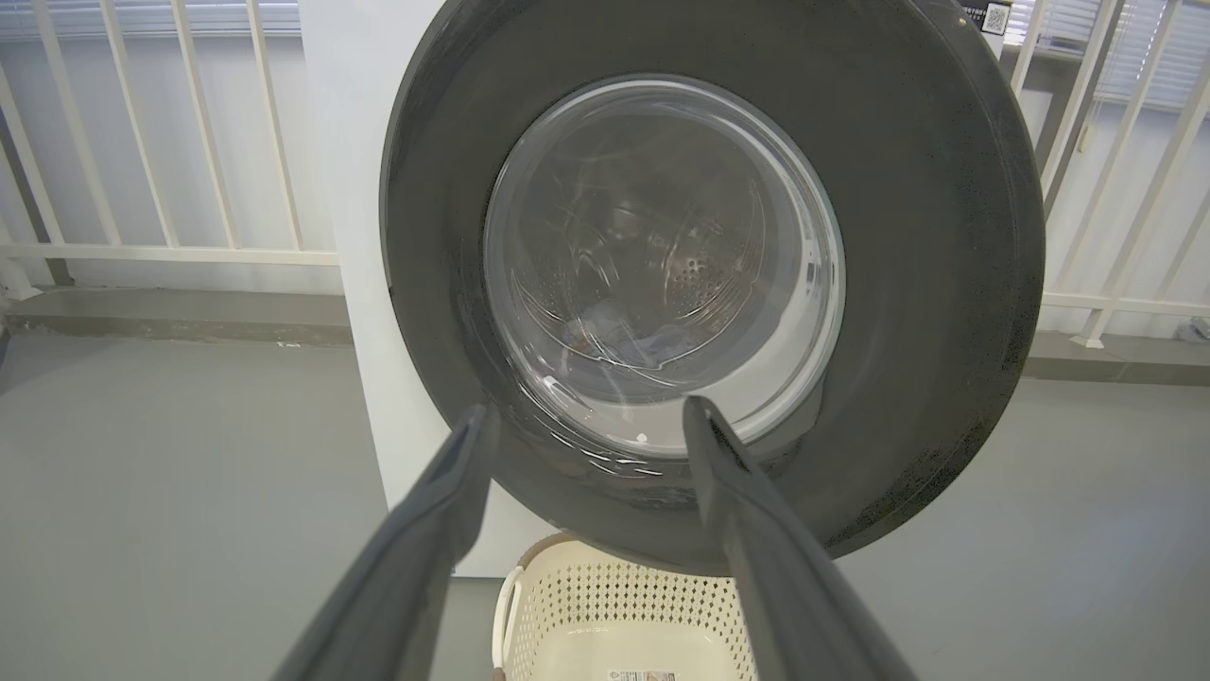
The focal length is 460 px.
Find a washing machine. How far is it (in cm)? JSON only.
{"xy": [686, 197], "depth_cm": 43.6}
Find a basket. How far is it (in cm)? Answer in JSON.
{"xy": [602, 618], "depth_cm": 57.2}
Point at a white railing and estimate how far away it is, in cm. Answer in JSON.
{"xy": [119, 252], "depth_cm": 111.0}
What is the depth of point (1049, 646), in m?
0.56
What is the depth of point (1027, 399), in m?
1.16
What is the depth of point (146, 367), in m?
1.03
